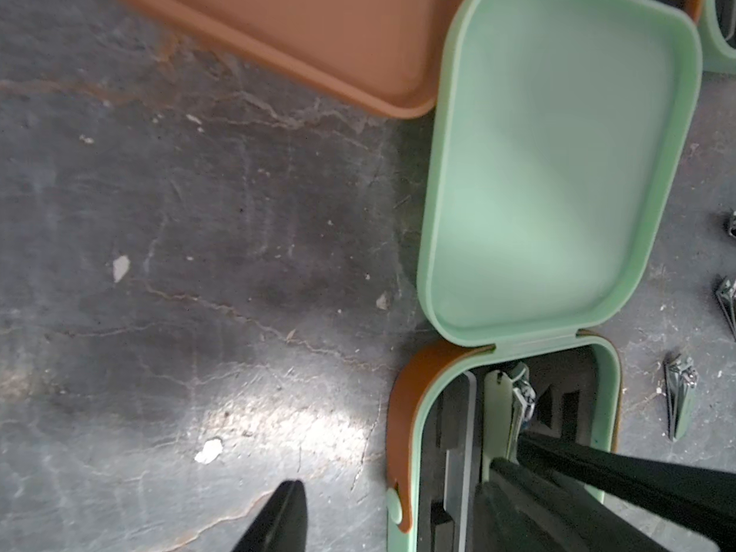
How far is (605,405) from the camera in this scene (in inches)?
7.29

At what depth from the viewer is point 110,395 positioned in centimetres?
11.4

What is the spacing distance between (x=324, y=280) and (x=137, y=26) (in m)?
0.079

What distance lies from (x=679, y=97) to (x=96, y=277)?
0.640 feet

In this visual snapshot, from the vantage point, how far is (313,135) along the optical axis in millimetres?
123

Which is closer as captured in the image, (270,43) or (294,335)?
(270,43)

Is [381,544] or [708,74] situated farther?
[708,74]

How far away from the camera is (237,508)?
0.134 m

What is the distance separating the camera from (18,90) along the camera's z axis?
96mm

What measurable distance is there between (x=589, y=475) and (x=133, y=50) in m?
0.174

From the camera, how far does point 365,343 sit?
0.142 metres

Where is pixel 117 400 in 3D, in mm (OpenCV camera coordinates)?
(-71, 33, 115)

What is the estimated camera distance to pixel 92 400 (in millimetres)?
112

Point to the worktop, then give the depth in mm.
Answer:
(61, 246), 104 mm

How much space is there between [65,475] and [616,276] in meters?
0.204

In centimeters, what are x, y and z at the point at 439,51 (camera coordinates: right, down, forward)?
(2.0, -5.9, 11.2)

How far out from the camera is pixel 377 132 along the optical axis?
0.426 feet

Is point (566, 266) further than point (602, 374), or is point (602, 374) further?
point (602, 374)
